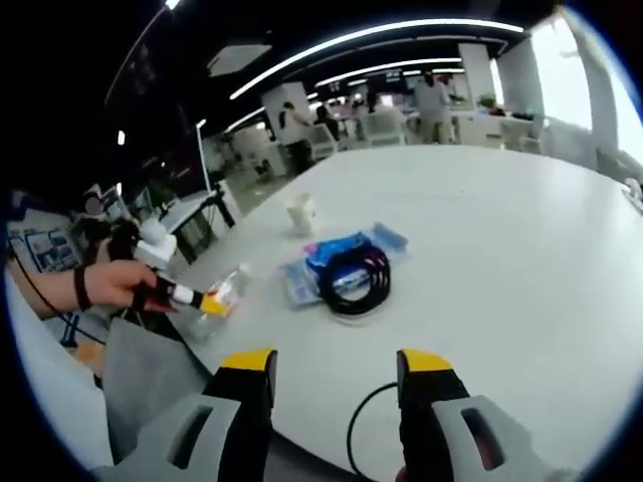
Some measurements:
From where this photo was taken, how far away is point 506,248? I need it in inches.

11.2 in

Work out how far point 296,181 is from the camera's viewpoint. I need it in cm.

91.3 cm

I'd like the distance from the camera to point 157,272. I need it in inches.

9.6 in

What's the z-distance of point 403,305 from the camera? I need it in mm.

278 mm

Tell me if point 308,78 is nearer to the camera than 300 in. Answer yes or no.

Yes

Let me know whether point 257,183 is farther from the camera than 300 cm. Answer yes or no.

Yes

